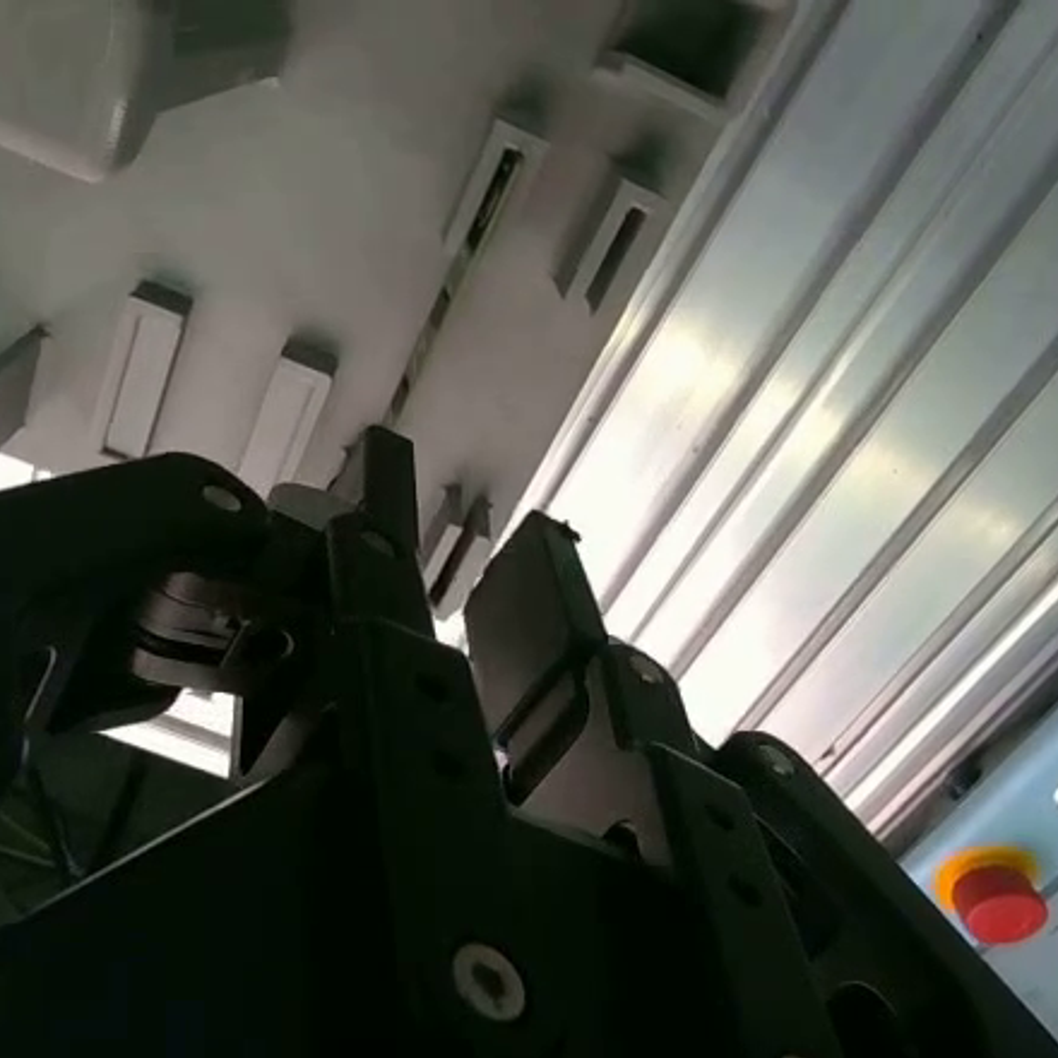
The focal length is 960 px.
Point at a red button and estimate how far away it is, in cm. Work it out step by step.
Location: (999, 902)
Edge pixels: (972, 871), (1025, 939)
Span in pixels = √((1025 − 972)² + (939 − 871)²) = 86 px
Real span ≈ 3.0 cm
Depth = focal length × real span / span in pixels = 960 × 3.0 / 86 = 33.5 cm
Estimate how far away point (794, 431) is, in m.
0.31
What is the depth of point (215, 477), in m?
0.12
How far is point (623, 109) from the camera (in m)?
0.25
